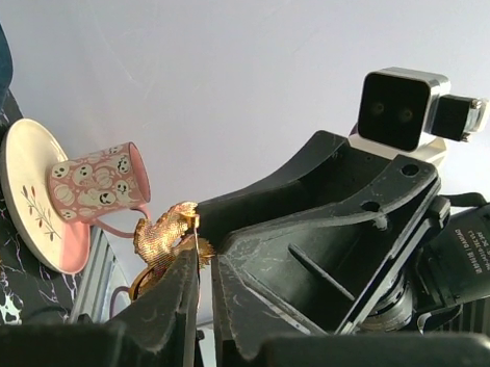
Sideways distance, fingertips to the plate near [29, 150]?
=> left 22.9 centimeters
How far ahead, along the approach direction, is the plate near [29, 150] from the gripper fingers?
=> 30.4 centimeters
